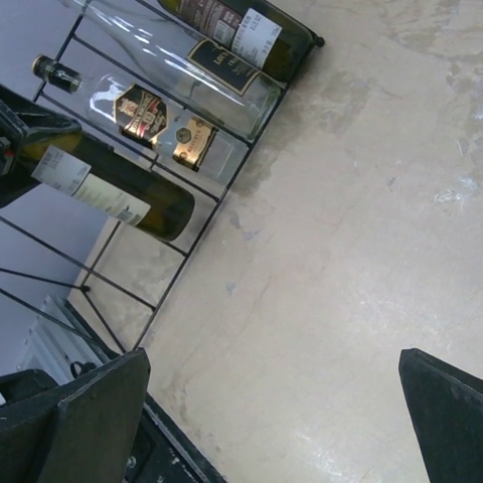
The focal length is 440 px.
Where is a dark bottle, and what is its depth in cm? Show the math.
Location: (72, 161)
Edge pixels: (95, 207), (119, 155)
Apparent span = sqrt((119 - 95)^2 + (207 - 155)^2) = 57 px
Physical span: about 6.6 cm
Distance from the camera = focal length * physical span / apparent span = 440 * 6.6 / 57 = 50.9 cm
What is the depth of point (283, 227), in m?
0.53
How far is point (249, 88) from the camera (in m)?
0.53
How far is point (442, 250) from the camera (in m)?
0.41
